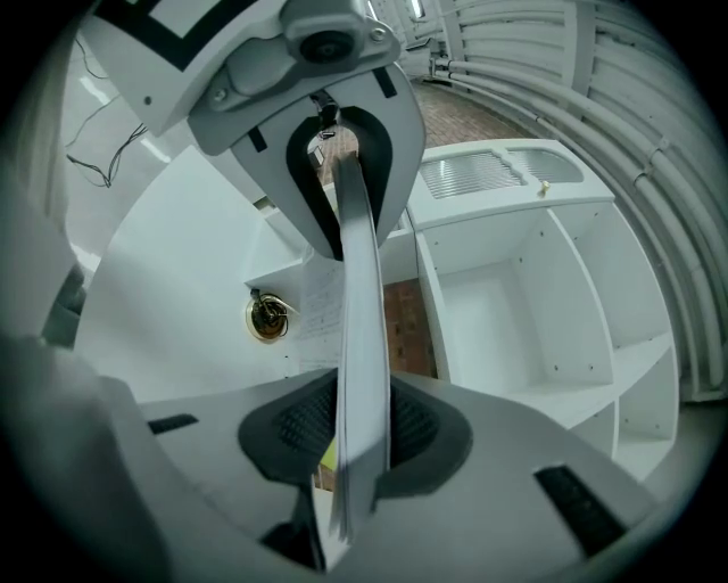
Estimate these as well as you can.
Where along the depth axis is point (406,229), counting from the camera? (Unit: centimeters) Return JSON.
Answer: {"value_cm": 34.4}
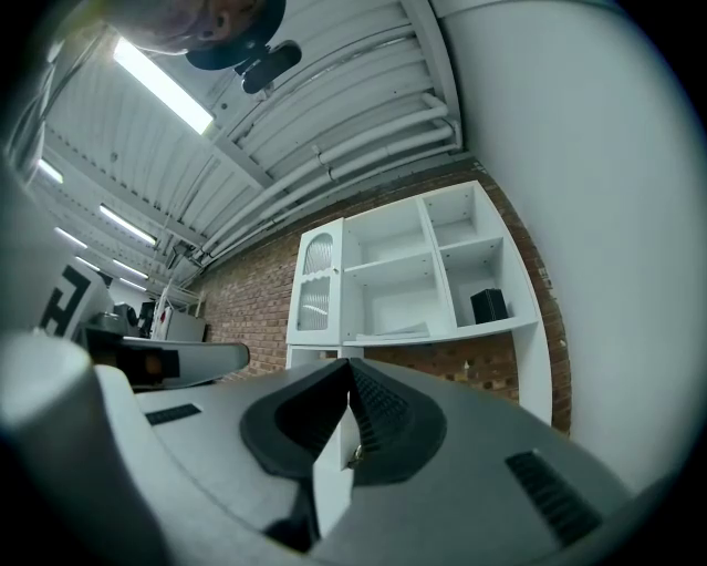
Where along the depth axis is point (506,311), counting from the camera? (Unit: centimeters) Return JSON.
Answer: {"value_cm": 47.0}
